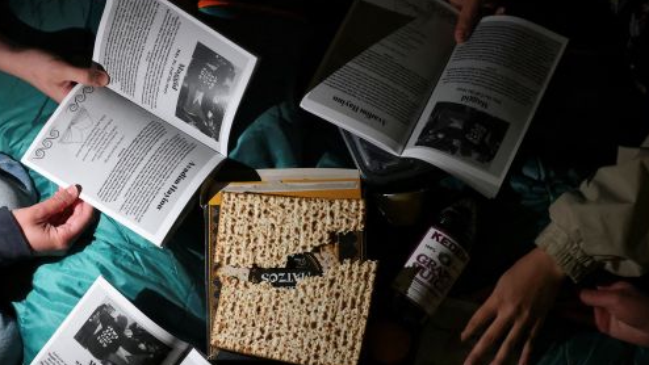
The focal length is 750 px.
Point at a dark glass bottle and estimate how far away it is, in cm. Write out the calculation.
Pixel: (423, 282)
Edges: (379, 361), (472, 198)
Span in pixels = √((472 - 379)² + (361 - 198)²) = 188 px
True span ≈ 22.2 cm
Depth = focal length · true span / span in pixels = 750 · 22.2 / 188 = 88.6 cm
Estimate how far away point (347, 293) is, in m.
0.86
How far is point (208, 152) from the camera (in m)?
0.90
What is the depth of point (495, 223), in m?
0.93
